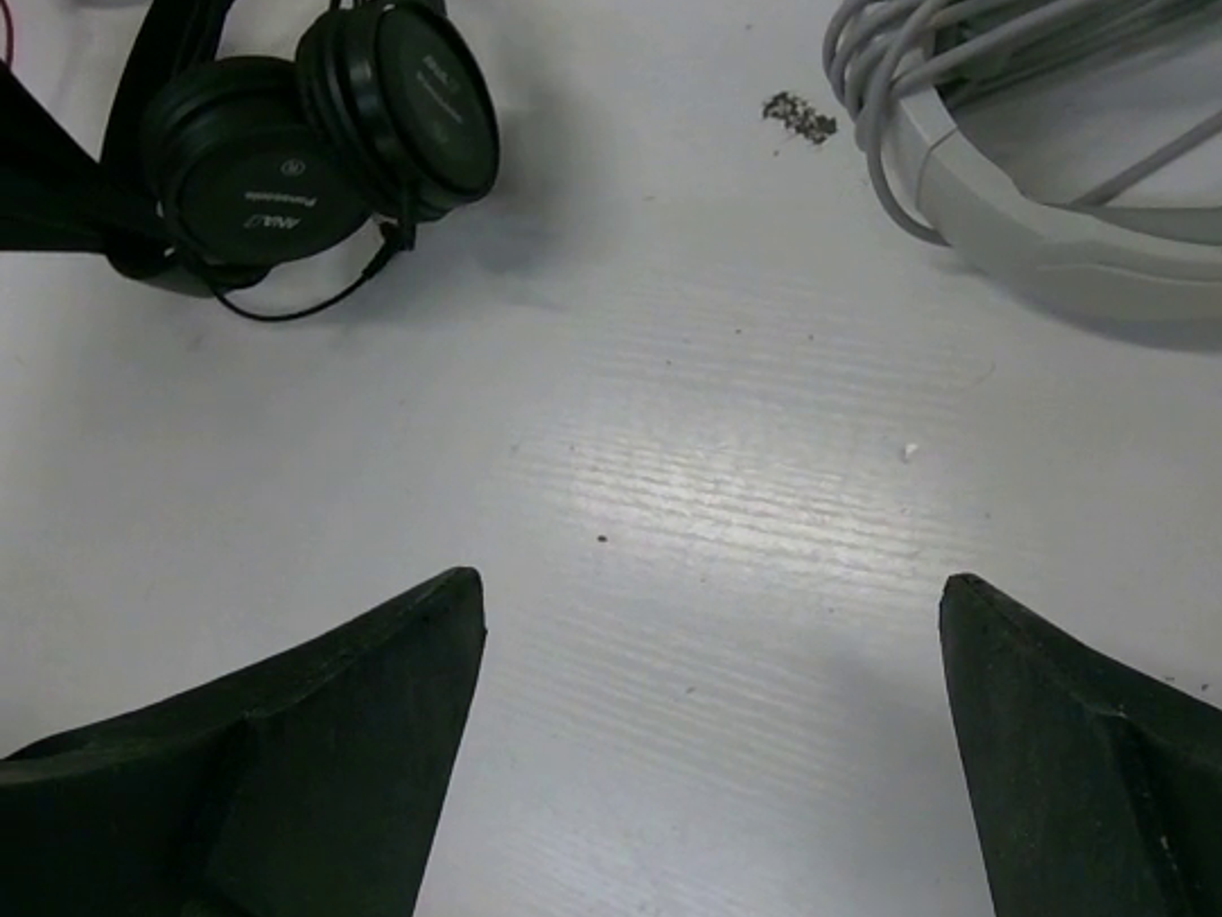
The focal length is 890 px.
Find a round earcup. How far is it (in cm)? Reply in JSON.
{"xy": [254, 190], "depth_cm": 27.9}
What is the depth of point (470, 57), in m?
0.298
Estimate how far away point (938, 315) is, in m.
0.274
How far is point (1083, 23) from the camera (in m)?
0.256
